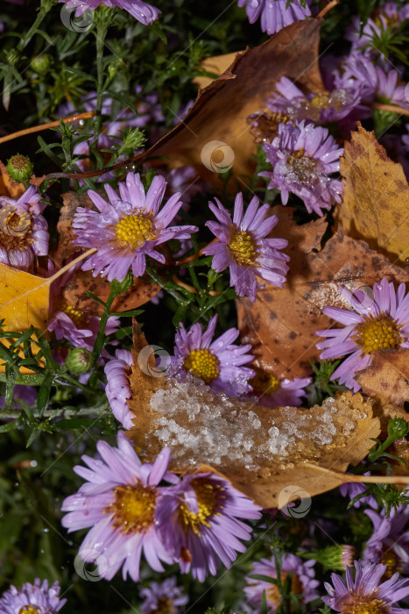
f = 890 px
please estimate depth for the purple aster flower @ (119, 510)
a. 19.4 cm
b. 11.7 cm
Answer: a.
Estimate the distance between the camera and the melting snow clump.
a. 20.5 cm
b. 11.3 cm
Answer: a.
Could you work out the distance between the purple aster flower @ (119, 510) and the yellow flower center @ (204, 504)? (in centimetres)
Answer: 1.9 cm
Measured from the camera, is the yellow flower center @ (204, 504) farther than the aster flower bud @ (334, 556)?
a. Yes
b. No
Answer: b.
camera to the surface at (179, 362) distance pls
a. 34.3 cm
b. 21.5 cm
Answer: b.
